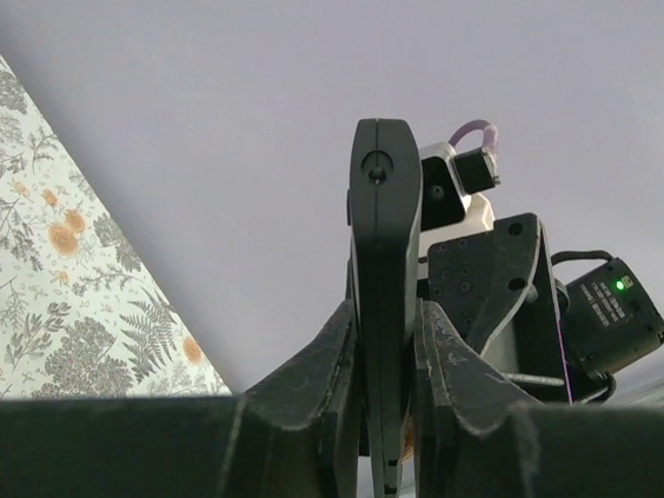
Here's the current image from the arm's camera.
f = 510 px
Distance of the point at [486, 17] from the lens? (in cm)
63.3 cm

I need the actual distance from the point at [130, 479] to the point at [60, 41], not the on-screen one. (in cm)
79.8 cm

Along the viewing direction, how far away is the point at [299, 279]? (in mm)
784 mm

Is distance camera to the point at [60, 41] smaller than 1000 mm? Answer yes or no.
yes

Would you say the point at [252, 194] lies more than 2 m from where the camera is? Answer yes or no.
no

